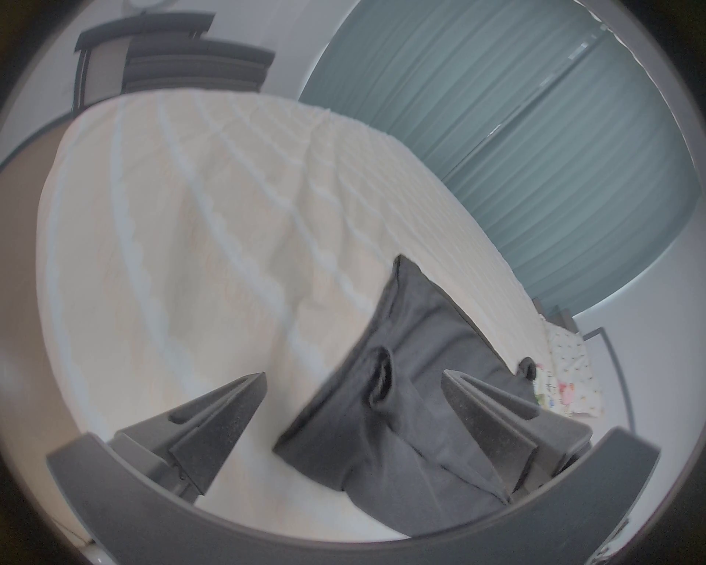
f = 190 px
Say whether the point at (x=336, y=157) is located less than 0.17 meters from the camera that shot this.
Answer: nope
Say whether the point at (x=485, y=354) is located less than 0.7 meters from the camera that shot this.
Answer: yep
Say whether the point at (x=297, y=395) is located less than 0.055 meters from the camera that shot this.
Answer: nope
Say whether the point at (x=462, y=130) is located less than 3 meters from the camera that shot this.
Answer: yep
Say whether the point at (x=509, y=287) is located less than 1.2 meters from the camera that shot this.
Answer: yep
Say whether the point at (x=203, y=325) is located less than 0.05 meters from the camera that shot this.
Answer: nope
